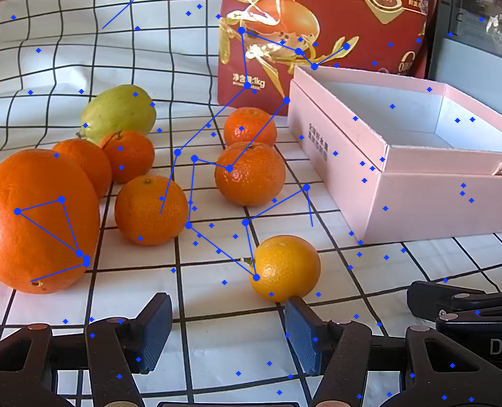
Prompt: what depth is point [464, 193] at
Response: Roughly 8.2 inches from the viewpoint.

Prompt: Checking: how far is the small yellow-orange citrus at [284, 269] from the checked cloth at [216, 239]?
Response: 2.6 inches

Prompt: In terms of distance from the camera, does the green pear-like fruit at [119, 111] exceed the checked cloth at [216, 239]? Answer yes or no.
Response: yes

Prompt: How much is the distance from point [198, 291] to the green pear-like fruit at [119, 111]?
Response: The distance is about 7.0 inches.

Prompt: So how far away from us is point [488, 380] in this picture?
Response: About 2.4 inches.

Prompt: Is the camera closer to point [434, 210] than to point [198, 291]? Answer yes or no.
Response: no

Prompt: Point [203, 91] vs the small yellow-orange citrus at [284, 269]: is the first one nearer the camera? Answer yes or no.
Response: no

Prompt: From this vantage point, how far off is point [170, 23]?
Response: 16.1 inches or so.

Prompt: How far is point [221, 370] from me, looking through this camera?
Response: 5.6 inches from the camera.

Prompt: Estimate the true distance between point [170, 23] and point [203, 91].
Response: I get 4.1 inches.

